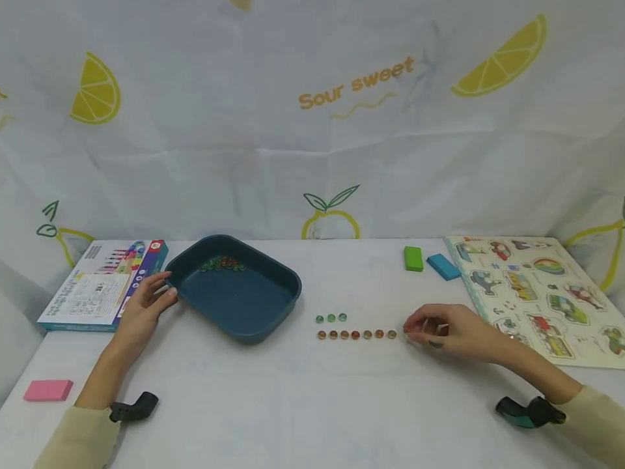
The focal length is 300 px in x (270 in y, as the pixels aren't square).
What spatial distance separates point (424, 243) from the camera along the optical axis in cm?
70.3

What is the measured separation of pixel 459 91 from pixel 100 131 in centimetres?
59.1

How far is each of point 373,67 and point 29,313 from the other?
71.4cm

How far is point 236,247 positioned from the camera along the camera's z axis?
0.628 meters

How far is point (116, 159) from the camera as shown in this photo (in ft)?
1.717

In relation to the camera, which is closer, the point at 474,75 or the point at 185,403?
the point at 185,403

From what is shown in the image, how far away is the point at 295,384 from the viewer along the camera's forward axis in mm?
452

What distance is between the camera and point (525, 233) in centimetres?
72.9

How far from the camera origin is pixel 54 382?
1.371 ft

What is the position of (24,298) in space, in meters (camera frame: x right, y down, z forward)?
(-0.508, 0.126, 0.470)

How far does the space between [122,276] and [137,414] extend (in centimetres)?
27.4

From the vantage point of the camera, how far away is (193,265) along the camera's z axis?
614 millimetres

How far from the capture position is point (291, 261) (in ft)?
2.104

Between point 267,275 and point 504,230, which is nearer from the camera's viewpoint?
point 267,275

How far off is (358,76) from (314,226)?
0.323 meters

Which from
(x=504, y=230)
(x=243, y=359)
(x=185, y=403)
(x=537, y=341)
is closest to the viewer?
(x=185, y=403)

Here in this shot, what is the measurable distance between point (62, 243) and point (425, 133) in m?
0.722

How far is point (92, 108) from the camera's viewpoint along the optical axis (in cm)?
43.6

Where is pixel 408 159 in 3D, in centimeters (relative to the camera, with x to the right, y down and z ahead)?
(17.3, -15.3, 59.5)

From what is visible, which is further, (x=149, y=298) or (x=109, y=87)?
(x=149, y=298)

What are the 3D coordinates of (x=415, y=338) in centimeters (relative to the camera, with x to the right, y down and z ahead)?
(15.9, 18.3, 51.0)

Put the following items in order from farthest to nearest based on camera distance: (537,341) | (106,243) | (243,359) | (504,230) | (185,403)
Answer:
(504,230) → (106,243) → (537,341) → (243,359) → (185,403)

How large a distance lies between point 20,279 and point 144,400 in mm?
333
